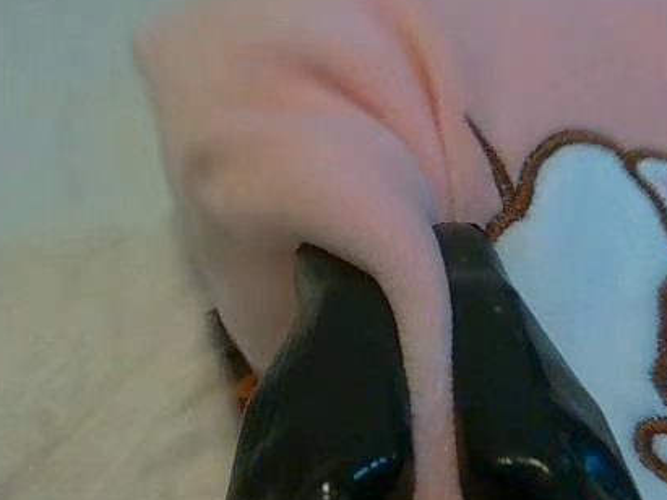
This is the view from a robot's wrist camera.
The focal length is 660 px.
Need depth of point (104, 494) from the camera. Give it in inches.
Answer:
12.3 in
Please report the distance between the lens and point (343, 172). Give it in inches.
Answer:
3.3 in
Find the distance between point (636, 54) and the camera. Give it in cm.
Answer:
14.0 cm
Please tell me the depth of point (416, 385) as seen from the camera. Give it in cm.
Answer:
6.4 cm
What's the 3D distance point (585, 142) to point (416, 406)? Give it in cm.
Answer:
8.5 cm
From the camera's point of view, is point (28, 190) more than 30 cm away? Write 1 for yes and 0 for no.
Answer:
1
